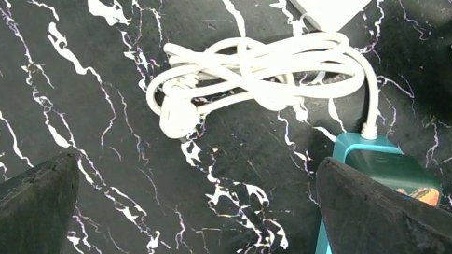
1. If the gripper must move away from the teal power strip, should it shift right or left in this view?
Left.
2. To get the teal power strip out of the picture by the longest sideways route, do I slide it right or left?
Left.
